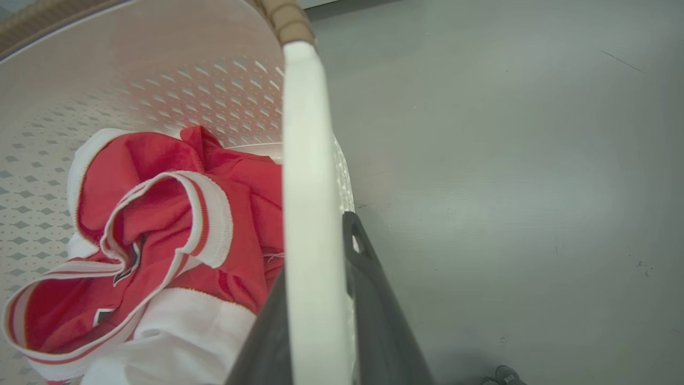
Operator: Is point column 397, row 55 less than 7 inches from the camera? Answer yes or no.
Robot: no
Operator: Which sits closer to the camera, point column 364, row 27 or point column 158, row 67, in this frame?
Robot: point column 158, row 67
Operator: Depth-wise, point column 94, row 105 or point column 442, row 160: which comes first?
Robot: point column 94, row 105
